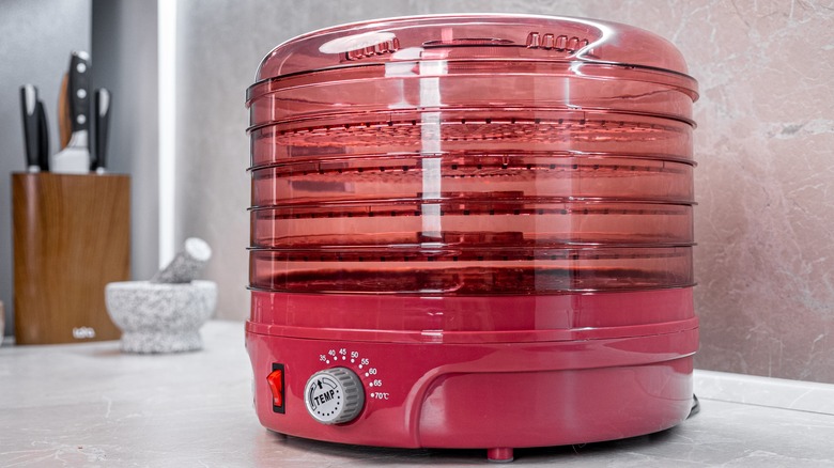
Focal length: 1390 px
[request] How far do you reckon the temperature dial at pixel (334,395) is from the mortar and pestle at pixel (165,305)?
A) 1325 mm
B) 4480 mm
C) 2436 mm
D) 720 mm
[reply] D)
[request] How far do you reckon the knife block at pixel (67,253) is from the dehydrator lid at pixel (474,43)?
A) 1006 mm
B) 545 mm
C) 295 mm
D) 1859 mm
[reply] A)
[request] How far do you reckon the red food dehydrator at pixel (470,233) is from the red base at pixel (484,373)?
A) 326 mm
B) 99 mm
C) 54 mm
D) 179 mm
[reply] B)
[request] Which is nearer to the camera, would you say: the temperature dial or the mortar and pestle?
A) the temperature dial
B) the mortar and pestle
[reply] A)
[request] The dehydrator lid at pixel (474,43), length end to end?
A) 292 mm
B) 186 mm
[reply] A)
